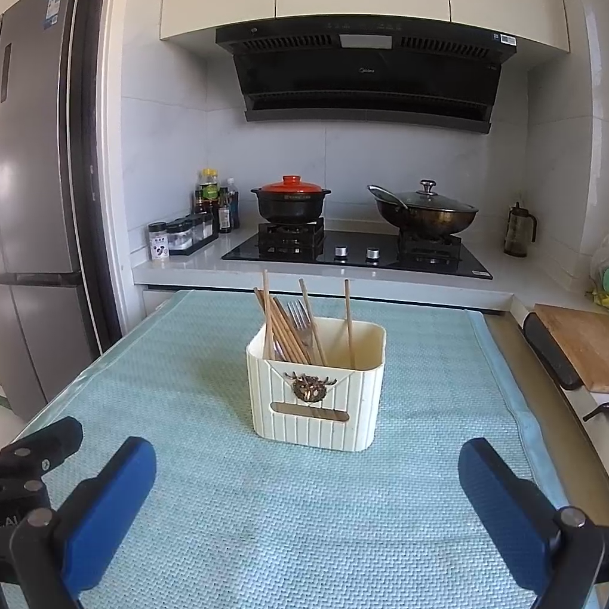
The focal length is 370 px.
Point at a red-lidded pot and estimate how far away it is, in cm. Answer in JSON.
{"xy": [289, 201], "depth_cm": 104.3}
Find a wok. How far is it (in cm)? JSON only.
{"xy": [426, 214], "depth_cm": 93.0}
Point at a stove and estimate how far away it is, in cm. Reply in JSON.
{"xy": [310, 244], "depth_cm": 108.9}
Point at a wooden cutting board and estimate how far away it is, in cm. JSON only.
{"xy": [598, 346], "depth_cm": 51.4}
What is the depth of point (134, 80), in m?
0.779
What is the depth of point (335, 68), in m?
0.973
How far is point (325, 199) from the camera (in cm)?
134.9
